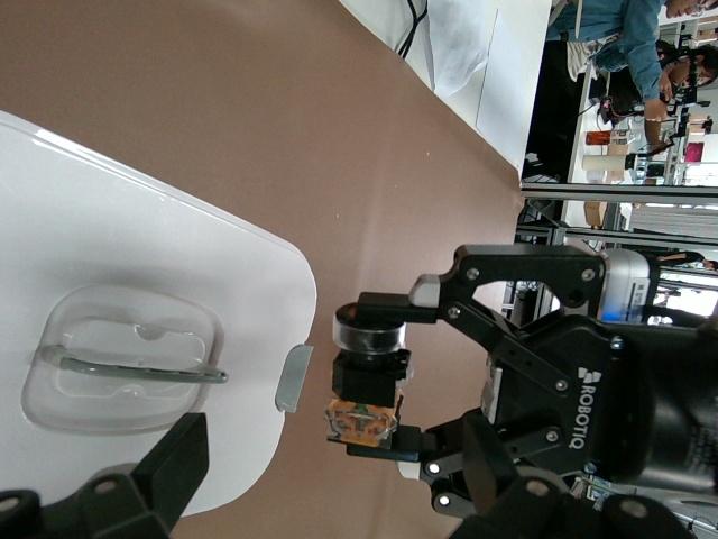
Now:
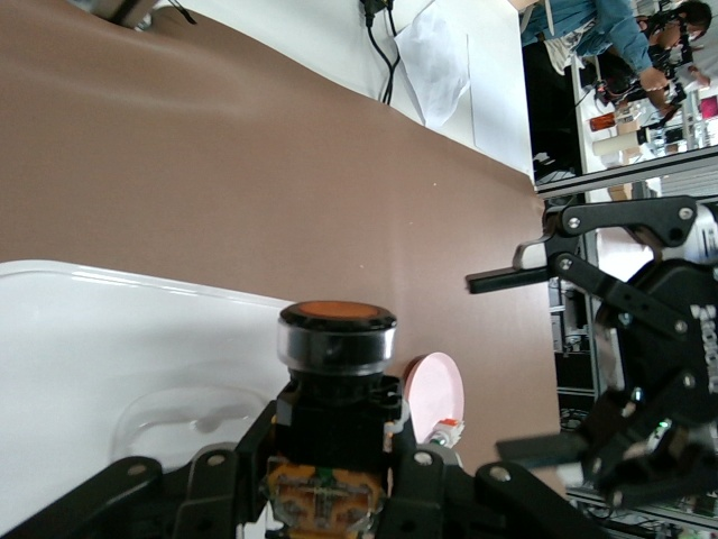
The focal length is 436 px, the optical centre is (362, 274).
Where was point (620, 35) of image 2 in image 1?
[638, 59]
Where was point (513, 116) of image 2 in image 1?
[519, 107]
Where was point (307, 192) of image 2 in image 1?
[301, 125]
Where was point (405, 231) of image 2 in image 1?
[388, 192]
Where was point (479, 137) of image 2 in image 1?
[482, 119]
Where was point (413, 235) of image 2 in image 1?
[394, 198]
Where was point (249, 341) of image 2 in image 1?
[212, 258]
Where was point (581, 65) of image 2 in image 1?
[594, 76]
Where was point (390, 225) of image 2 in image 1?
[375, 182]
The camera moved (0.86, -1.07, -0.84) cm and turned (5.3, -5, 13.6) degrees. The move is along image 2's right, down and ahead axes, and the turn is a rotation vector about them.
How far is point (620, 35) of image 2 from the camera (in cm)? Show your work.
Match in image 1: (638, 59)
Lens distortion: small
With the camera's turn undone = (638, 59) rotated by (-5.3, 5, -13.6) degrees = (623, 34)
Shift in x = 623 - 620 = 3 px, too small to triangulate
Depth by eye: about 199.6 cm
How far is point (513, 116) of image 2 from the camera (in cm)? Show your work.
Match in image 1: (519, 107)
Lens distortion: small
With the camera's turn undone = (519, 107) rotated by (-5.3, 5, -13.6) degrees = (517, 111)
Shift in y = 111 - 116 = -5 px, too small to triangulate
Depth by eye: about 124.9 cm
